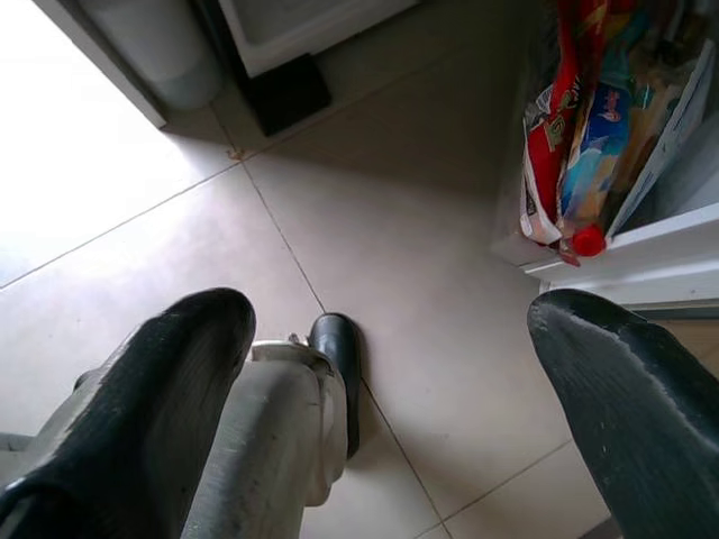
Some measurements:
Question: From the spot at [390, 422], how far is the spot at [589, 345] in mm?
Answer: 587

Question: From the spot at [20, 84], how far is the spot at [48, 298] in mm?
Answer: 322

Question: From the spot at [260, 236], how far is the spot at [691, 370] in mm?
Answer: 619

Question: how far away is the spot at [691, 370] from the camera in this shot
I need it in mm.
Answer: 64

